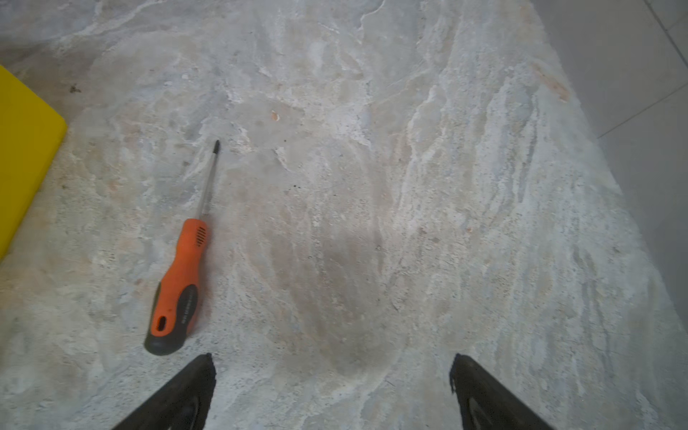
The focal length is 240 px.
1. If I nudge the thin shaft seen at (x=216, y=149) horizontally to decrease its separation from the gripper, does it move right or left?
right
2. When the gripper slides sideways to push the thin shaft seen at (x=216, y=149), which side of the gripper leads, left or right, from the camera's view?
left
